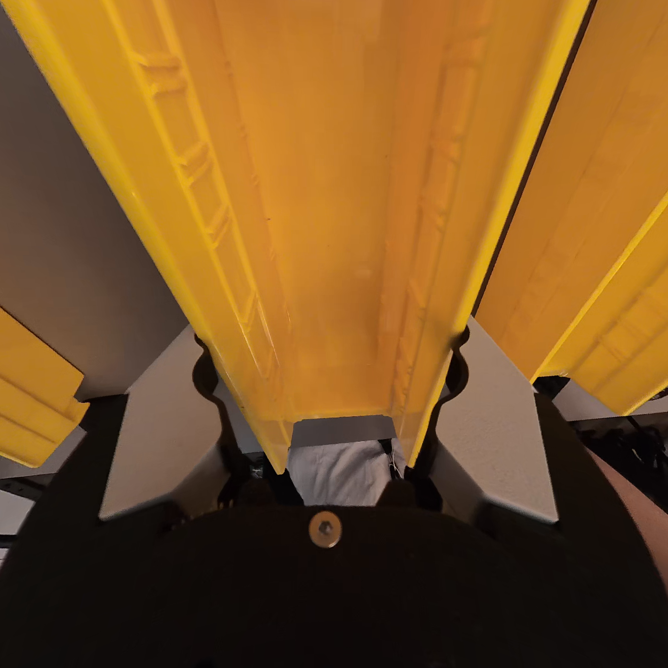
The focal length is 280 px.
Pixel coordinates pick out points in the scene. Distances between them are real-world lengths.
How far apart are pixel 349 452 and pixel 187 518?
63.5cm

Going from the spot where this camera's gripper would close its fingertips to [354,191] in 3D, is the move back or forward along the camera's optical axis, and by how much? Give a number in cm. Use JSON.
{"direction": "forward", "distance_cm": 2.3}

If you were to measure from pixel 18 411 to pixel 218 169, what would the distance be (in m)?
0.295

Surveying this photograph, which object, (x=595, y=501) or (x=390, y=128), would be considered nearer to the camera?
(x=595, y=501)

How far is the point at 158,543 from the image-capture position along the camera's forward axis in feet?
0.159

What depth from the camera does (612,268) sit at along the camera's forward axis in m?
0.129

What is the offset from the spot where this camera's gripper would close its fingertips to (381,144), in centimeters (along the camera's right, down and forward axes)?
(2.7, -9.4, 0.7)

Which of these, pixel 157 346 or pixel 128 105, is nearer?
pixel 128 105

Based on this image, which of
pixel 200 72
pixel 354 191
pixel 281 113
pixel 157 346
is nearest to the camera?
pixel 200 72

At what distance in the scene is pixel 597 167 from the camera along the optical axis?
5.35 inches

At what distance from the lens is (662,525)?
23.4 cm

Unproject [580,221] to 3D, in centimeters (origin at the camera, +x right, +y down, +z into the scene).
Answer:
(12.9, -5.9, 14.7)

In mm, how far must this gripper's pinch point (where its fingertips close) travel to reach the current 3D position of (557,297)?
132

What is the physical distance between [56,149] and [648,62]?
0.299m

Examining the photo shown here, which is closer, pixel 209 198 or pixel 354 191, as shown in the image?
pixel 209 198

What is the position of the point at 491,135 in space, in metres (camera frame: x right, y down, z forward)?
(0.044, -0.056, 0.079)

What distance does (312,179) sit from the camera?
0.559 feet

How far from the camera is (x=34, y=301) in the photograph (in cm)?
24.5

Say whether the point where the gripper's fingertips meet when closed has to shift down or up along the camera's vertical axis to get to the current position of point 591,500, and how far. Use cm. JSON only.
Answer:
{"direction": "down", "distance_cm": 4.9}

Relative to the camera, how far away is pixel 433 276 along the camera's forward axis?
0.121 metres

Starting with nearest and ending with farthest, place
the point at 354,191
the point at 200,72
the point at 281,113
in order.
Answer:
the point at 200,72
the point at 281,113
the point at 354,191

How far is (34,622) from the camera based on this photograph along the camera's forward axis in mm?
43

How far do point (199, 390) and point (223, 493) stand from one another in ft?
1.207

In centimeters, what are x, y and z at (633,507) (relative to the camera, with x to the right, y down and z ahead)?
(26.7, 15.5, 25.0)

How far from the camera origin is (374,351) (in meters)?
0.259

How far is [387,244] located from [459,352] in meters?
0.113

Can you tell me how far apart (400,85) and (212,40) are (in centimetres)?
8.5
